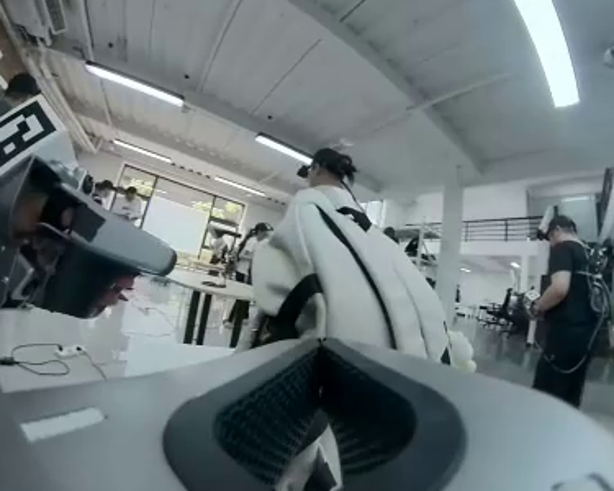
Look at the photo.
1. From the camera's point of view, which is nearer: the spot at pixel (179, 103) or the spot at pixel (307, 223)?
The spot at pixel (307, 223).
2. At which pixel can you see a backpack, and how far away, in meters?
(352, 279), 0.3 meters
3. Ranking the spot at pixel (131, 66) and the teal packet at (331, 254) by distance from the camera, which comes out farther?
This image doesn't seem to have a teal packet in it.
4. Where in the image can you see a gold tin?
The camera can't see the gold tin from here.
